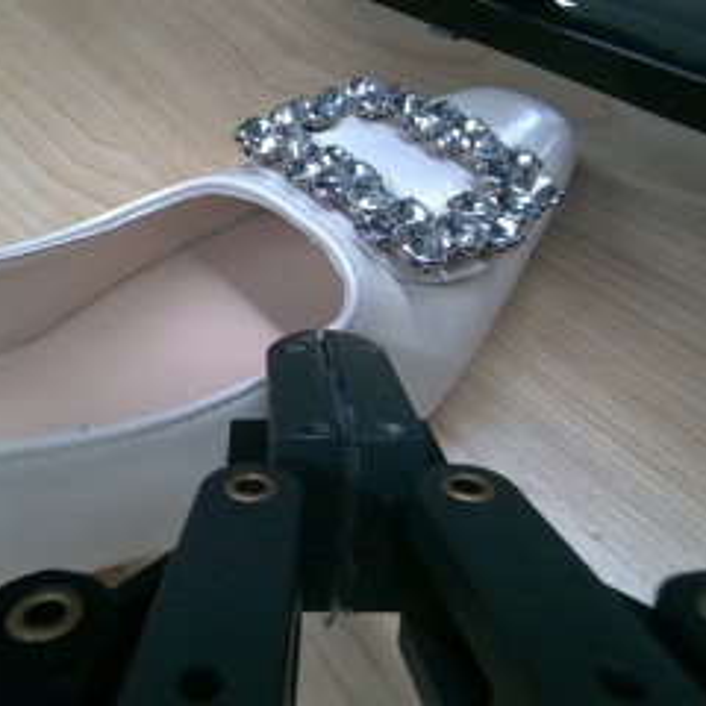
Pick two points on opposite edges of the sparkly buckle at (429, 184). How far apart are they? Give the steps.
Physical span: about 4.9 cm
Opposite edges: (300, 98), (518, 243)
Apparent span = sqrt((518 - 300)^2 + (243 - 98)^2) = 262 px
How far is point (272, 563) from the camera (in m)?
0.061
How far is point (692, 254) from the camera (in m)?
0.139
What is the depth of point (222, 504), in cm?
7.0
